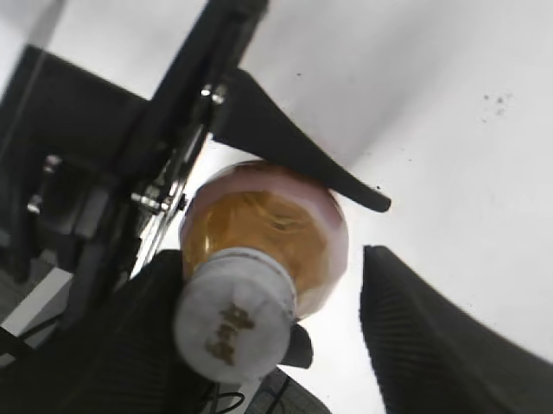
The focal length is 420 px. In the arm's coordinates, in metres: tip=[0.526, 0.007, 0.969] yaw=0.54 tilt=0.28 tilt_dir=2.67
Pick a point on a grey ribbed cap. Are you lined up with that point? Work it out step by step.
Grey ribbed cap: at (232, 315)
Spot straight below the gripper: (274, 279)
Error right in the picture ≈ -0.006 m
Error up in the picture ≈ 0.002 m
Picture right, in the arm's axes = (cos(yaw), sin(yaw)) = (cos(0.54), sin(0.54)) = (0.858, 0.514)
Picture up, in the arm's axes = (-sin(yaw), cos(yaw)) = (-0.514, 0.858)
Move = error right * picture right + error up * picture up = -0.006 * (0.858, 0.514) + 0.002 * (-0.514, 0.858) = (-0.006, -0.001) m
Target = tip + move = (0.526, 0.007) + (-0.006, -0.001) = (0.520, 0.006) m
Distance to move = sqrt((-0.006)^2 + (-0.001)^2) = 0.006 m
Lined up (within 0.02 m)? 0.006 < 0.02, so yes
